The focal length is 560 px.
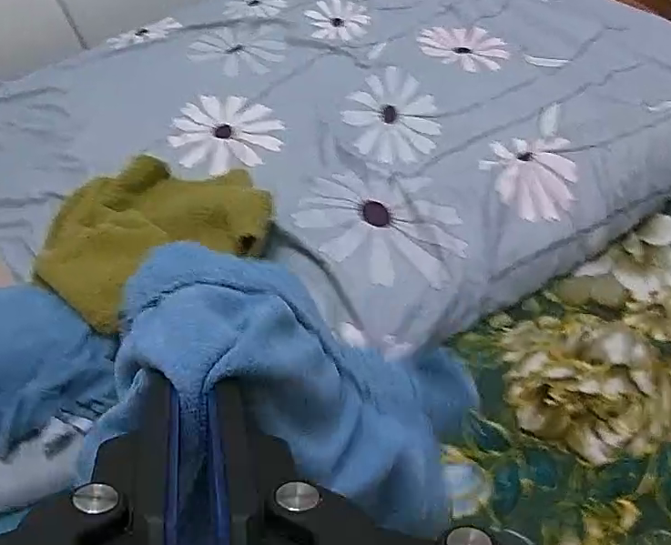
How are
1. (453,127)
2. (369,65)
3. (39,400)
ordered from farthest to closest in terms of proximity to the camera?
(369,65) > (453,127) > (39,400)

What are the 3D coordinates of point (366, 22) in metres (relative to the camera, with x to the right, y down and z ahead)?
(0.083, -0.491, 1.041)

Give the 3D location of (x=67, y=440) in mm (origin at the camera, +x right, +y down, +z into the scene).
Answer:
(-301, 203, 577)

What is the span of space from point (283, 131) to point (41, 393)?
0.540 metres

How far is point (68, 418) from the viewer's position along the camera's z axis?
0.578 meters

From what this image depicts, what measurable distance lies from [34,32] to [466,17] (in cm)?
126.4

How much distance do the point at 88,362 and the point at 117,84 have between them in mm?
780

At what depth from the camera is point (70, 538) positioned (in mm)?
64

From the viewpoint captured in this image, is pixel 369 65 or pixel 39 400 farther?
pixel 369 65

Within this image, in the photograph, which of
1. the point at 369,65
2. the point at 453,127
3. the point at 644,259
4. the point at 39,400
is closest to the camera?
the point at 39,400

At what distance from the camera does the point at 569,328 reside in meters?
0.613

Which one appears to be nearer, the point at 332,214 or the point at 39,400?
the point at 39,400

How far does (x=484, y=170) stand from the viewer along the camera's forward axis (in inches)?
27.49

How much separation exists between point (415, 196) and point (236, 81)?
0.491 metres

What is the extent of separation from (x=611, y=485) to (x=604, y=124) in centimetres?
46.6

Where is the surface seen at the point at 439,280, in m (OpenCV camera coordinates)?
(0.118, 0.010, 0.626)

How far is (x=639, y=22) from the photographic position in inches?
33.04

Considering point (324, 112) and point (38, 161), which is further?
point (38, 161)

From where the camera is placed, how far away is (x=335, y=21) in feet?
3.485

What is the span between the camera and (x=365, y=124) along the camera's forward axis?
0.844 m

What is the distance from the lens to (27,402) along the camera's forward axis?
1.844ft

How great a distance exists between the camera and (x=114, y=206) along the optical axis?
80.3cm

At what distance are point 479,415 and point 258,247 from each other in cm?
31.5
